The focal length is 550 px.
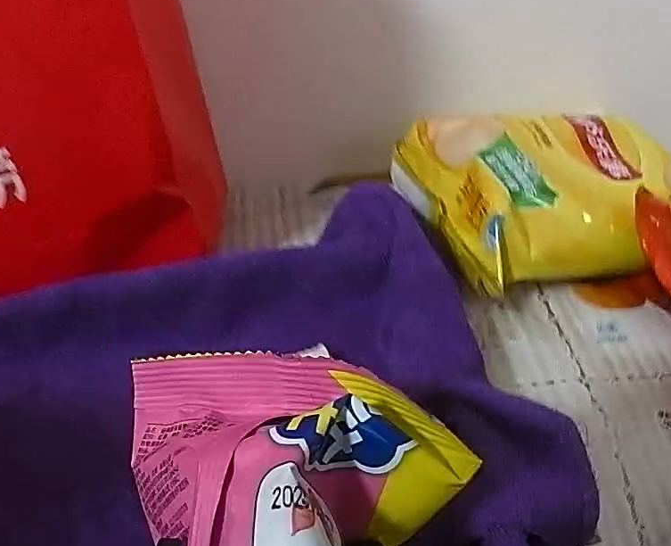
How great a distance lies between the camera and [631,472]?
174 mm

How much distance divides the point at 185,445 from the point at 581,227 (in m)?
0.197

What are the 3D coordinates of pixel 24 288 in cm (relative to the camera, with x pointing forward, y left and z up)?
(23.7, 14.9, -0.1)

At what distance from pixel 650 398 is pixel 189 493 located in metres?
0.191

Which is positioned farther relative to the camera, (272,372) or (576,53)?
(576,53)

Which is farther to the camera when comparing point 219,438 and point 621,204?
point 621,204

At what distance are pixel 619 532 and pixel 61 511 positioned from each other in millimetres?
202

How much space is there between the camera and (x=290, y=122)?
13.12 inches

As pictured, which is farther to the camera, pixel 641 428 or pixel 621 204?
pixel 621 204

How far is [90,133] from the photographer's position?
0.200 meters

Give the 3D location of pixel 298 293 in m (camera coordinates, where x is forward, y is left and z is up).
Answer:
(0.222, 0.015, -0.008)

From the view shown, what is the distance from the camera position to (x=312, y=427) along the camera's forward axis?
0.100 metres

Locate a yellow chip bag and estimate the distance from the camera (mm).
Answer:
(536, 202), 227 mm

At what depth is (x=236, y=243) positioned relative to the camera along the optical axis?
0.979 ft

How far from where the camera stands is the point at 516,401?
15.5 cm

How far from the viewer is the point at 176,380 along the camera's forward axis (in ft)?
0.438

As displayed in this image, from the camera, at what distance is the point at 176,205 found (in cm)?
23.2

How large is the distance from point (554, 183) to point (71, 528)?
0.246 m
